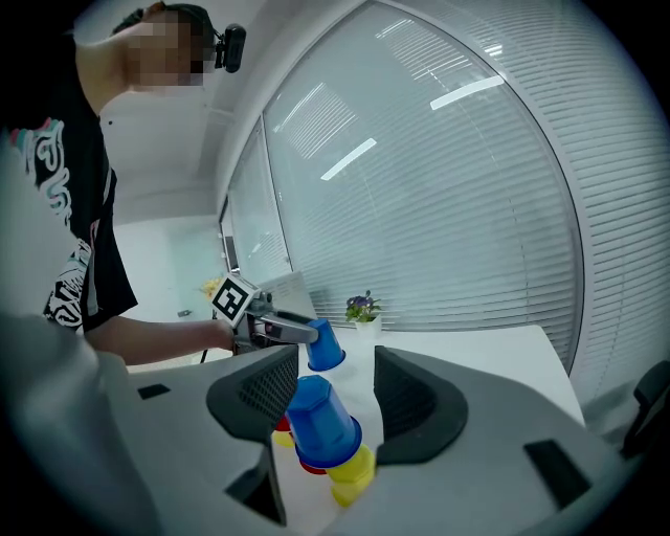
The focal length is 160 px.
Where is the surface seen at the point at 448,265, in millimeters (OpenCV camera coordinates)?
(307, -4, 377)

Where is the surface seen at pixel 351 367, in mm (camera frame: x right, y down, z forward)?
(39, 254, 357)

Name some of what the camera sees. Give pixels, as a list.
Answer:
- yellow cup (350,472)

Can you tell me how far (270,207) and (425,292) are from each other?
0.971m

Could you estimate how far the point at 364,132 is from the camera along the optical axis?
0.449 meters

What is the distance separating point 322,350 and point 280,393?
16.8cm

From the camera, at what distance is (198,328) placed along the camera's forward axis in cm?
21.8

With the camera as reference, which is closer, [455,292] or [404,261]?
[455,292]

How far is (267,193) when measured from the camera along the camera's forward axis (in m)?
0.948

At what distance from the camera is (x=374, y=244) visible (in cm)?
52.3

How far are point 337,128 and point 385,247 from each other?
519 millimetres

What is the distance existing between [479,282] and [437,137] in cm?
40.6

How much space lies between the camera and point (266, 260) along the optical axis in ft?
3.586

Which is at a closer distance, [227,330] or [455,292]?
[227,330]

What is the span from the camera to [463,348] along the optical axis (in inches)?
11.15

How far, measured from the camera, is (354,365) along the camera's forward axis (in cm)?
36.2

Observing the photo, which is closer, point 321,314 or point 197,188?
point 321,314

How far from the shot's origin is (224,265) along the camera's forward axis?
2.237m
